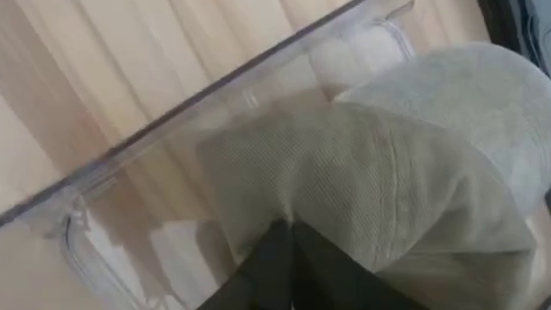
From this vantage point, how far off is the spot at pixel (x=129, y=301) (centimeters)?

19.1

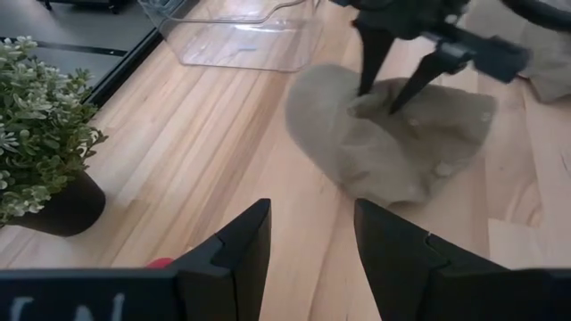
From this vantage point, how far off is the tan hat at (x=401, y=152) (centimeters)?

28.9

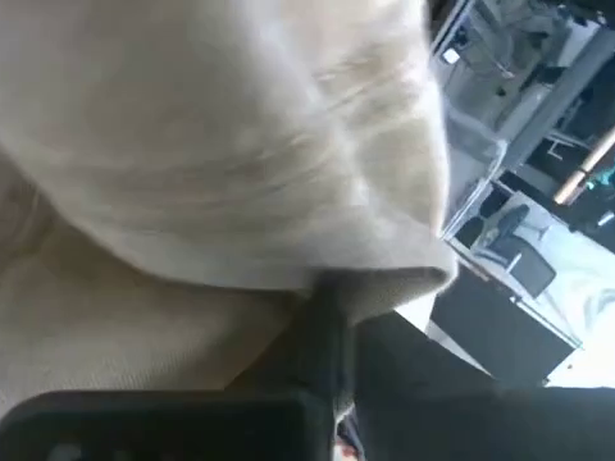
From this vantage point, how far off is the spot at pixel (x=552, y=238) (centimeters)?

259.5

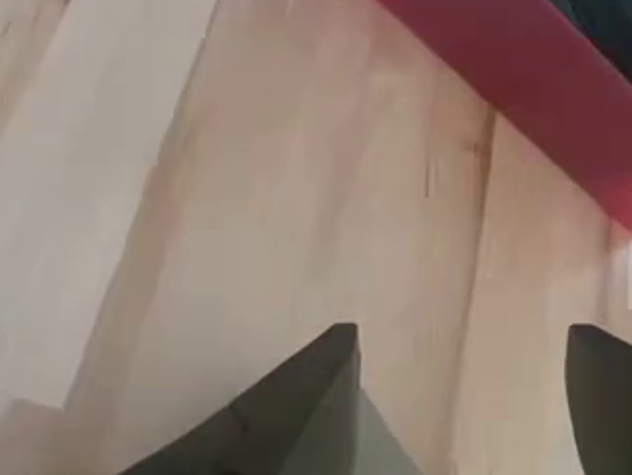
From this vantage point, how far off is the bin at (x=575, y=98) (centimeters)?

27.4

